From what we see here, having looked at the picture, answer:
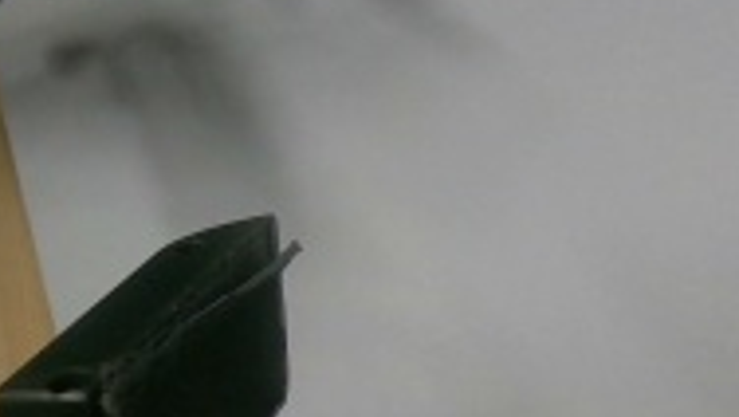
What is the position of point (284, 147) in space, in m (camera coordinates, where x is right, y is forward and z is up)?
(-0.028, 0.306, 0.021)

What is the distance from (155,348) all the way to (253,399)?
18mm

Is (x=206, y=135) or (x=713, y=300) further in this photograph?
(x=206, y=135)

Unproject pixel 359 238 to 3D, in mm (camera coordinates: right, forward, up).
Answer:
(-2, 266, -9)

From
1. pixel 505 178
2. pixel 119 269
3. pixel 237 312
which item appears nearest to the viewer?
pixel 237 312

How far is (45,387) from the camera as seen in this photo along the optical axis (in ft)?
0.221

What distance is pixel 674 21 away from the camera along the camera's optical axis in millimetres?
296

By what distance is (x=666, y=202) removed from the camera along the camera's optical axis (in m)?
0.240

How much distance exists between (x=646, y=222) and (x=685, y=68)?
7.1cm

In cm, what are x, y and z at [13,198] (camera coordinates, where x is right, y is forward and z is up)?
(-13.2, 35.4, 0.3)

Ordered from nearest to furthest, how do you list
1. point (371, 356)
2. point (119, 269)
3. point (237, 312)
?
point (237, 312) < point (371, 356) < point (119, 269)

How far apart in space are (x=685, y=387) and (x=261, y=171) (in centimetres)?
16.1

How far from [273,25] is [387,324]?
0.550ft

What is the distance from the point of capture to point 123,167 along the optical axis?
0.323m

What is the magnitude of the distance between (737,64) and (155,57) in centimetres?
22.8

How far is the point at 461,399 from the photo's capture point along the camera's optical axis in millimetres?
216

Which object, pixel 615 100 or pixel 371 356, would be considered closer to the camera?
pixel 371 356

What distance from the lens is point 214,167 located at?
30.9cm

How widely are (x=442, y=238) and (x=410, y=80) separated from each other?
7.9cm

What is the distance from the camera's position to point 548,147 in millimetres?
269

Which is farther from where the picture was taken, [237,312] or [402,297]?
[402,297]

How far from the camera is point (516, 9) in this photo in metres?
0.326

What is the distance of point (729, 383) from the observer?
0.641 feet
